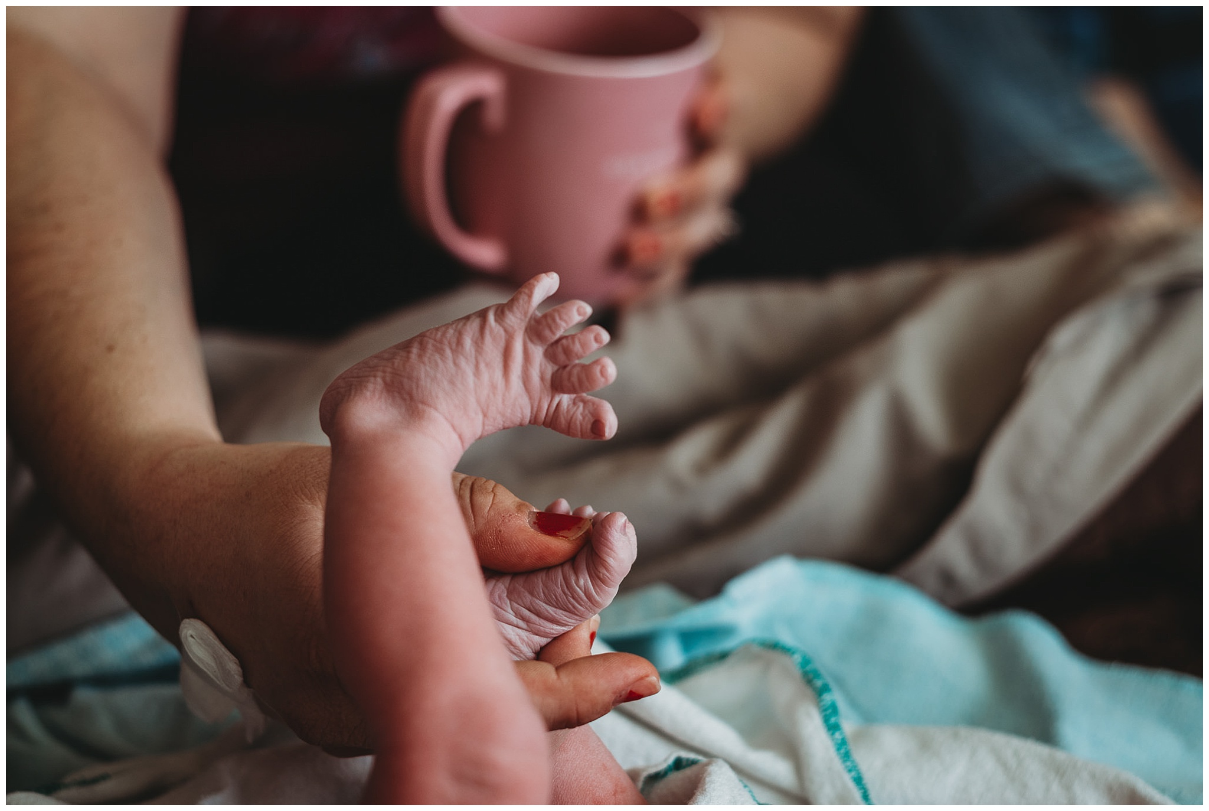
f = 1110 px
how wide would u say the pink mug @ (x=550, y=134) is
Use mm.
115 millimeters
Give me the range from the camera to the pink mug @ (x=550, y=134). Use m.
0.374 meters
